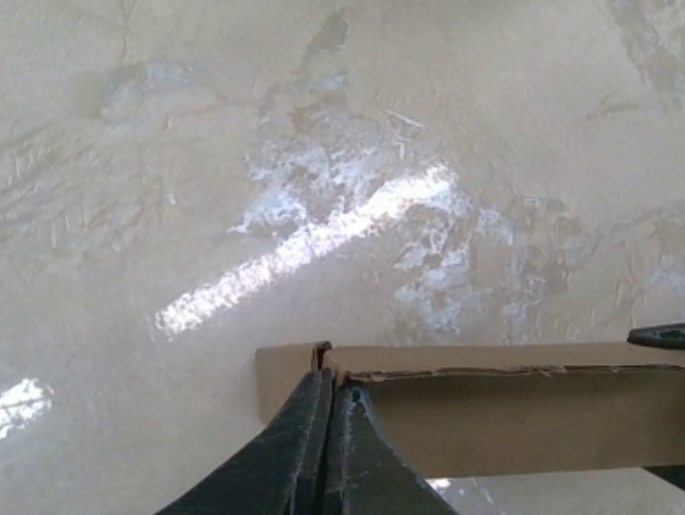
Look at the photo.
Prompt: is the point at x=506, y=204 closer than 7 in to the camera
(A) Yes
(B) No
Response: B

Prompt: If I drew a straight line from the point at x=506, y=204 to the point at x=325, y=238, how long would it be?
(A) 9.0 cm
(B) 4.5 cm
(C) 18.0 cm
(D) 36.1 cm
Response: A

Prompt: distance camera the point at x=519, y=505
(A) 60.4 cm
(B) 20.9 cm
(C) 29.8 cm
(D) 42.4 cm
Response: C

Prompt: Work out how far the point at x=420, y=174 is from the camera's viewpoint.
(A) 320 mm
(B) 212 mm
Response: A

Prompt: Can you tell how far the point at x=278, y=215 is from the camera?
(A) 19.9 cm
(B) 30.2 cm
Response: B

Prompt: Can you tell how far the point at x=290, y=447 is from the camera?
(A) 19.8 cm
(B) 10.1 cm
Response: B

